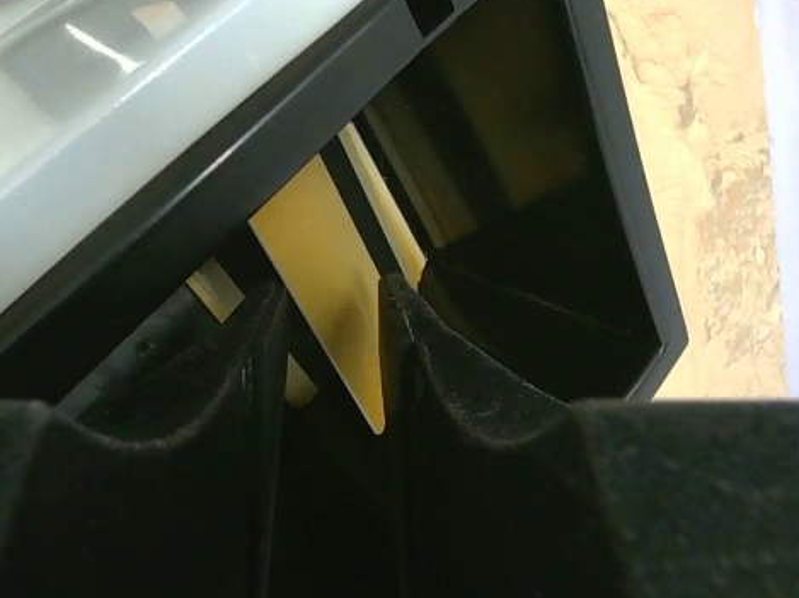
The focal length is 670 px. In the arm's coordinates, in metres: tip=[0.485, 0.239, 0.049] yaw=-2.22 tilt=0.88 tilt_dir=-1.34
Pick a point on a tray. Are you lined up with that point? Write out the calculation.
Tray: at (276, 121)
Spot straight below the gripper: (261, 253)
Offset right in the image ≈ -0.043 m (measured in the arm's xy plane; from this camera angle, the point appears right of the landing spot)
Offset up in the image ≈ 0.044 m
Image right, in the arm's axes = (cos(yaw), sin(yaw)) = (cos(-2.22), sin(-2.22)) = (-0.605, -0.797)
Image up, in the arm's axes = (-sin(yaw), cos(yaw)) = (0.797, -0.605)
Move = offset right × image right + offset up × image up = -0.043 × (-0.605, -0.797) + 0.044 × (0.797, -0.605) = (0.061, 0.008) m
Goal = tip + move = (0.485, 0.239) + (0.061, 0.008) = (0.546, 0.247) m
Distance to move = √(0.061² + 0.008²) = 0.062 m
Lined up (within 0.02 m)? 0.062 ≥ 0.02, so no
